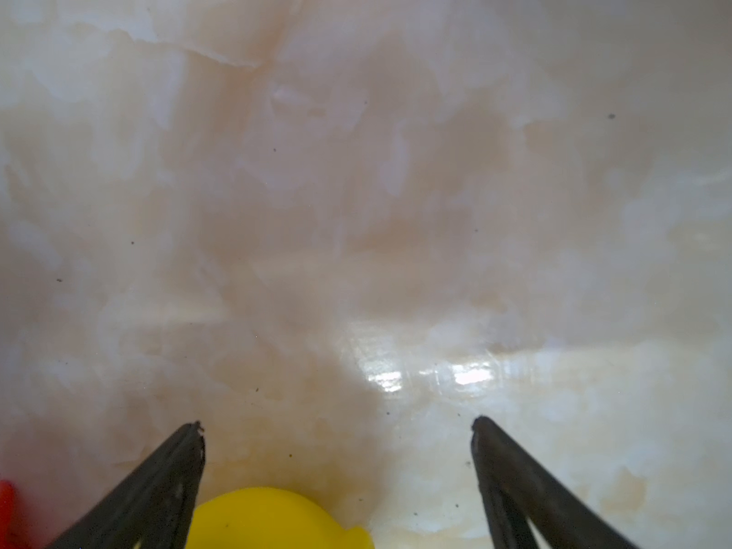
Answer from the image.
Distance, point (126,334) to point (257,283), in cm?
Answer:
6.7 cm.
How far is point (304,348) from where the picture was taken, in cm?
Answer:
12.4 cm.
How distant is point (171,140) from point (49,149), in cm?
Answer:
5.3 cm.
